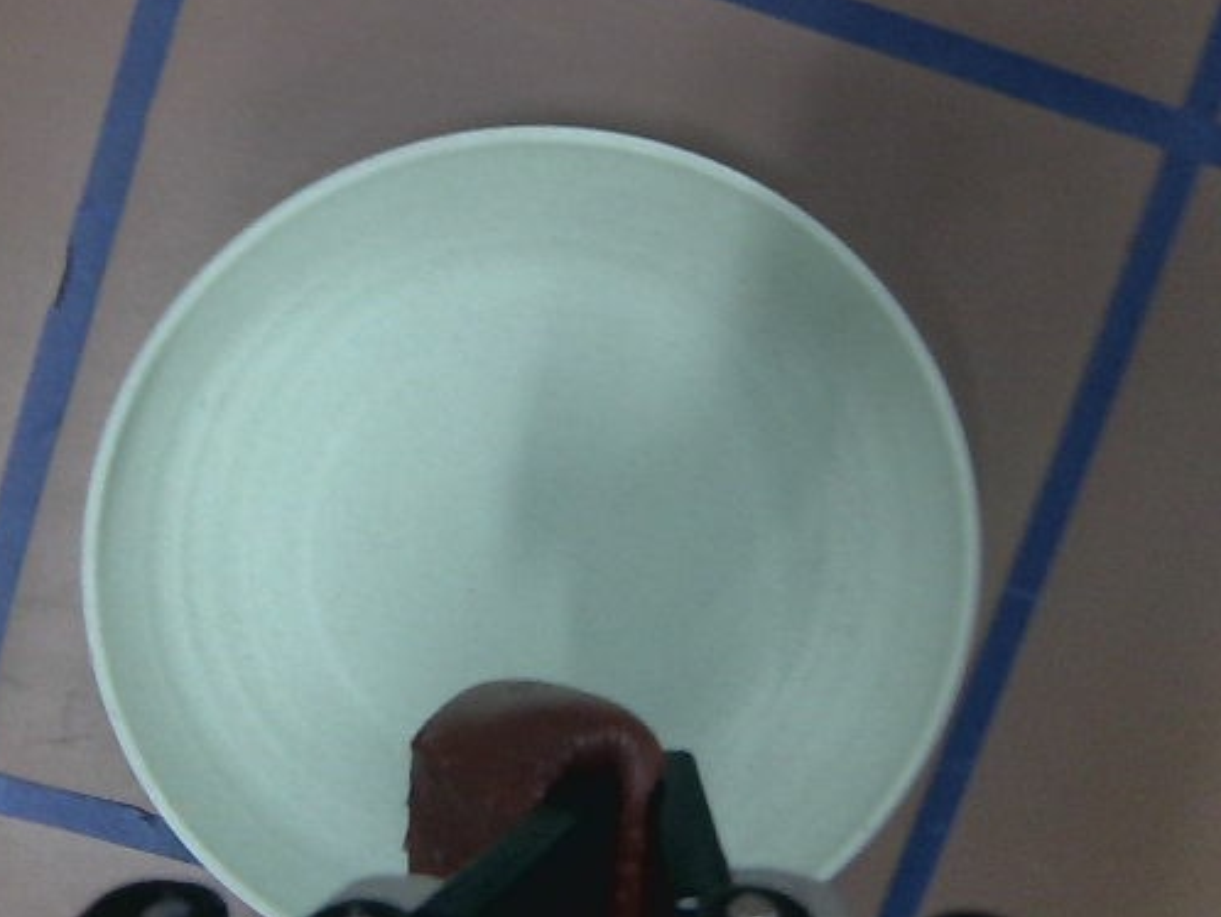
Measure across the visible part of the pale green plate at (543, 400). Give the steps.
Physical size ~ 19.8 cm
Edges: (83, 551), (970, 475)
Size in the image = sqrt((970 - 83)**2 + (551 - 475)**2) = 890 px
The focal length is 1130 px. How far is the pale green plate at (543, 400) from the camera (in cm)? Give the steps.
Distance from the camera = focal length * physical size / size in the image = 1130 * 19.8 / 890 = 25.1 cm
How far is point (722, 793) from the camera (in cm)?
28.2
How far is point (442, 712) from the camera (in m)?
0.168
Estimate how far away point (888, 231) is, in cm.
27.3
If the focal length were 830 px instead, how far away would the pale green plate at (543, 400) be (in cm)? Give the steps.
Distance from the camera = focal length * physical size / size in the image = 830 * 19.8 / 890 = 18.5 cm
